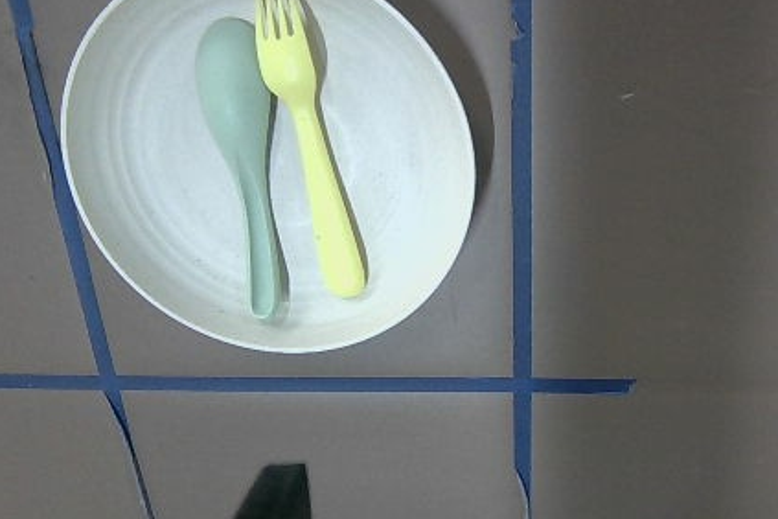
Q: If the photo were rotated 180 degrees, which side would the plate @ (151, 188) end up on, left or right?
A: right
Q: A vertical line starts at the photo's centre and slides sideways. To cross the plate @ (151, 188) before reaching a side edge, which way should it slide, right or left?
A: left
